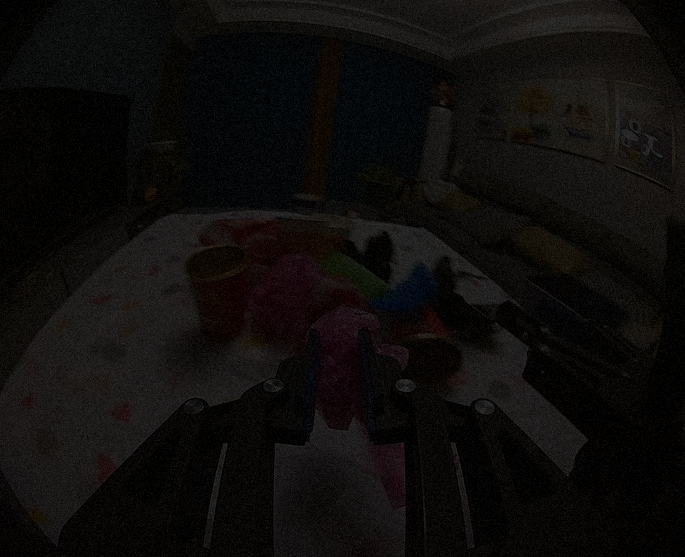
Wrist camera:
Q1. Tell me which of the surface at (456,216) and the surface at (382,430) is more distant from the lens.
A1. the surface at (456,216)

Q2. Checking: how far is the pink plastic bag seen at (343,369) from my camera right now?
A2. about 10.9 centimeters

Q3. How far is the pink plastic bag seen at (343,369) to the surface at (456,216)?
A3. about 225.8 centimeters

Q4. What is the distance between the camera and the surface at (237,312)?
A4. about 25.1 centimeters

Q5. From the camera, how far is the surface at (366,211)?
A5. about 149.4 centimeters

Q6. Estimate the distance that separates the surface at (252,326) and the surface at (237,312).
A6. about 3.9 centimeters

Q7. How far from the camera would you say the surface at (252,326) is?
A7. about 28.4 centimeters

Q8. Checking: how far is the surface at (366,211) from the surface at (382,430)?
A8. about 149.3 centimeters

